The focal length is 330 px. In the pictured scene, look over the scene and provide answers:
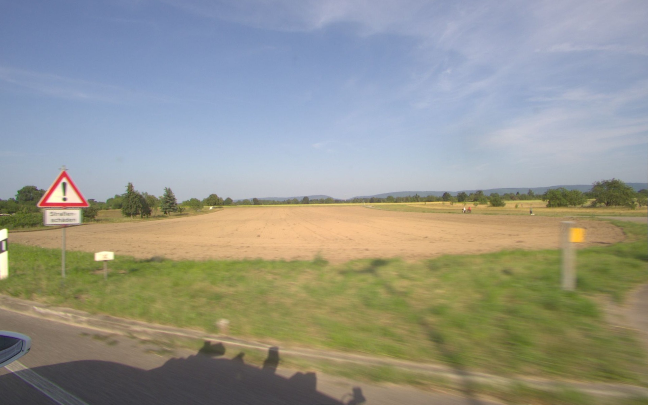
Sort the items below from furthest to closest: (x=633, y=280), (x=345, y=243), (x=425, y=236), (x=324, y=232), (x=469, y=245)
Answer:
(x=324, y=232)
(x=425, y=236)
(x=345, y=243)
(x=469, y=245)
(x=633, y=280)

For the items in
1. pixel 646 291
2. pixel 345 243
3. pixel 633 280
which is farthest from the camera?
pixel 345 243

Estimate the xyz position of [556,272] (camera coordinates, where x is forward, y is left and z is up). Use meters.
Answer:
(6.48, -4.54, -1.19)

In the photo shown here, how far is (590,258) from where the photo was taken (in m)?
8.39

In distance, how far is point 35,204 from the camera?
640cm

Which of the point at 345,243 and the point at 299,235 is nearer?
the point at 345,243

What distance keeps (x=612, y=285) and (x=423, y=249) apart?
324 inches

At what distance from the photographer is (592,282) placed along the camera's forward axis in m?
5.51

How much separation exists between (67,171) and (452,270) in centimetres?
797

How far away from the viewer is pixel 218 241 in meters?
20.2

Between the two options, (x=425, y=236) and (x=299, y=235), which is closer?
(x=425, y=236)

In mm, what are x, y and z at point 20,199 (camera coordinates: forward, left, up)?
(6723, 6165, 179)

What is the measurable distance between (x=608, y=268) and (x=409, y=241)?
11.9 m

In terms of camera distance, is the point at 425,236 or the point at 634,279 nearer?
the point at 634,279

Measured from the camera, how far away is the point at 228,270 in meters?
7.26

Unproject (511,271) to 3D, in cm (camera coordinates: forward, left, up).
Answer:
(628, -356, -114)

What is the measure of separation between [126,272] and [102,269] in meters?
0.93

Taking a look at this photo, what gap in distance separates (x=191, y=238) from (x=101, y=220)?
53.7m

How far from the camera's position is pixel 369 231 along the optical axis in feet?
90.2

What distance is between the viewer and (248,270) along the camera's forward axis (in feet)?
23.7

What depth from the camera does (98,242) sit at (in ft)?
67.7

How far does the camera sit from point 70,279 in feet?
21.2

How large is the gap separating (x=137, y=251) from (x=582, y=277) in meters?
16.9
